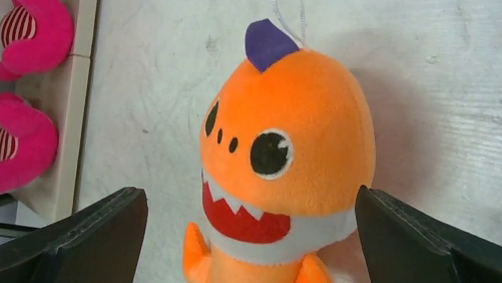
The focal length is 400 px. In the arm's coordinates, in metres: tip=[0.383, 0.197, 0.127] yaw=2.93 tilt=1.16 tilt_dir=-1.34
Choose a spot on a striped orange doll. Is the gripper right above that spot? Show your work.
Striped orange doll: at (288, 152)
Going straight down, the gripper lands at: (319, 189)
Offset right in the picture: about -0.009 m
Offset up in the picture: about 0.018 m
Picture right, in the arm's axes = (cos(yaw), sin(yaw)) = (cos(2.93), sin(2.93)) = (-0.978, 0.210)
Picture up, in the arm's axes = (-sin(yaw), cos(yaw)) = (-0.210, -0.978)
Move = offset right * picture right + offset up * picture up = -0.009 * (-0.978, 0.210) + 0.018 * (-0.210, -0.978) = (0.005, -0.019) m
New position = tip + move = (0.383, 0.197) + (0.005, -0.019) = (0.388, 0.178) m
Distance to move = sqrt(0.005^2 + (-0.019)^2) = 0.01965 m
Lined up (within 0.02 m)? 0.01965 < 0.02, so yes
